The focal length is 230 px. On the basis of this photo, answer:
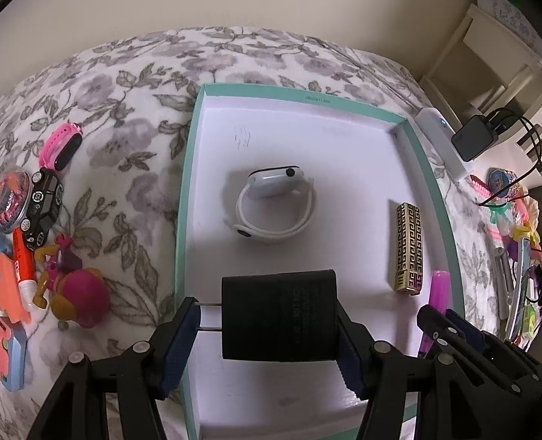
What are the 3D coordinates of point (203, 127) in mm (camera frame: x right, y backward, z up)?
(-61, -198, 87)

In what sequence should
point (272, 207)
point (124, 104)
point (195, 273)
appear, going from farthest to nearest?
point (124, 104), point (272, 207), point (195, 273)

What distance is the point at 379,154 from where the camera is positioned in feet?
0.748

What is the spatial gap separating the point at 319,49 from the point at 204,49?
18.9 centimetres

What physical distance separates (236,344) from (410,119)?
0.361 metres

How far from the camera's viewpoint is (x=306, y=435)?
111 mm

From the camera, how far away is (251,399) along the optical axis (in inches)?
4.79

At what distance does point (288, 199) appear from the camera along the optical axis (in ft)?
0.598

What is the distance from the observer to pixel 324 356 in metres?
0.085

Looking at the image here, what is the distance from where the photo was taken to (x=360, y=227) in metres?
0.187

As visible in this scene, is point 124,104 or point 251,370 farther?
point 124,104

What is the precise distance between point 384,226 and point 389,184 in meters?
0.051

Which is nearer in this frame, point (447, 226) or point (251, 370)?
point (251, 370)

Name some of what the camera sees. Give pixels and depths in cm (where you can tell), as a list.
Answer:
- pink doll (78,290): 10.0 cm
- pink watch (62,145)
- black plug adapter (278,315): 9.3 cm
- bed cover (117,105): 19.9 cm
- shallow teal-rimmed box (184,193): 14.3 cm
- black toy car (42,207)

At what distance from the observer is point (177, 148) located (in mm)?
188

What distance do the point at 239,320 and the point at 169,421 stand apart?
11.2 cm

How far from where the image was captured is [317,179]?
197mm

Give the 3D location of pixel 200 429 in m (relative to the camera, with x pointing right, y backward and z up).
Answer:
(-0.047, -0.106, -0.142)
